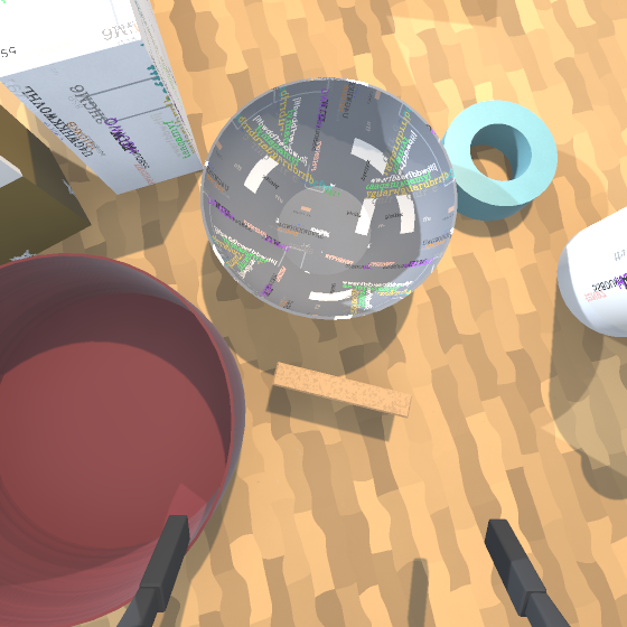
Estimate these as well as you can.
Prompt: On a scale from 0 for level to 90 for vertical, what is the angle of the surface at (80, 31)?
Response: 0°

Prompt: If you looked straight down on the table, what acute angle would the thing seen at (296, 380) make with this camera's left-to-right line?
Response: 14°

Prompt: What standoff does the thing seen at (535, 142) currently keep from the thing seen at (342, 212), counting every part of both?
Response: 0.022 m

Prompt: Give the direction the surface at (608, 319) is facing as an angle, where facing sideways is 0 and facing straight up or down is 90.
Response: 1°

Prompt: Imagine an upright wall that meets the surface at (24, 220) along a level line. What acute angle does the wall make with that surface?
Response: 0°

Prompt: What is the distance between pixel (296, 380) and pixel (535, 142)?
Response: 0.172 m

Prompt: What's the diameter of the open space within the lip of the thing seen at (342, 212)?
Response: 0.107 m

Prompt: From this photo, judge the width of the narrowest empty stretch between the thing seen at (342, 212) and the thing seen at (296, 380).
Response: 0.025 m

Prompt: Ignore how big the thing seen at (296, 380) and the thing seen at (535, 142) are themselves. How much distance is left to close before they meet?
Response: 0.103 m

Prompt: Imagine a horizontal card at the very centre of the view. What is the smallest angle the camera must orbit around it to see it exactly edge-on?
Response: 81°

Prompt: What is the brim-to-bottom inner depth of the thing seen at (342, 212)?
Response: 0.043 m

